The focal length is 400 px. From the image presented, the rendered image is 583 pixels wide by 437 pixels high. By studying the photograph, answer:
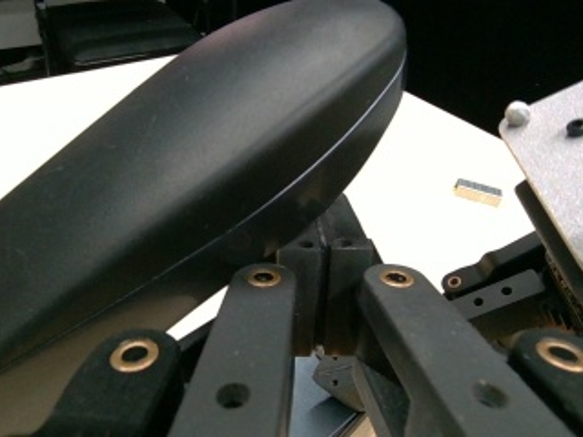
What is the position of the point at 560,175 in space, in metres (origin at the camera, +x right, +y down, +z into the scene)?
(0.062, -0.010, 0.092)

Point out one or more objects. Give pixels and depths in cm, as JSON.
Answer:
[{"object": "staple strip", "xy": [476, 188], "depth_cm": 31.6}]

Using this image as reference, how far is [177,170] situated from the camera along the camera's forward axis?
73 millimetres

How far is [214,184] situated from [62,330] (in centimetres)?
3.8

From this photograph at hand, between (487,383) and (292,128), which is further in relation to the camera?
(292,128)

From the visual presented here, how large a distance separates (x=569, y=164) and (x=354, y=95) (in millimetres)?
55

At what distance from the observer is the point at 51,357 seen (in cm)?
7.1

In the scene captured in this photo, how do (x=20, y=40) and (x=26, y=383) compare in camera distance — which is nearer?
(x=26, y=383)

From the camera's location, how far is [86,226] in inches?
2.84

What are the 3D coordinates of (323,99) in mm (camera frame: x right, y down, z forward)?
(6, -23, 76)

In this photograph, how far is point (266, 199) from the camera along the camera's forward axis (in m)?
0.078

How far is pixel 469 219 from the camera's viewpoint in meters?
0.302

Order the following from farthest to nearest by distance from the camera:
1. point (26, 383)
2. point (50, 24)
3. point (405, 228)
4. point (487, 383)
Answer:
point (50, 24) > point (405, 228) > point (26, 383) > point (487, 383)

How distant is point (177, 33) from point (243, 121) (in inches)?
48.88

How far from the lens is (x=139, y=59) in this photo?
3.545 ft

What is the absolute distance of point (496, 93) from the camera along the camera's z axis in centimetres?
95.7

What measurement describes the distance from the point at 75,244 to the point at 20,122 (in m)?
0.336

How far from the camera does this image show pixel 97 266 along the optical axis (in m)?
0.069
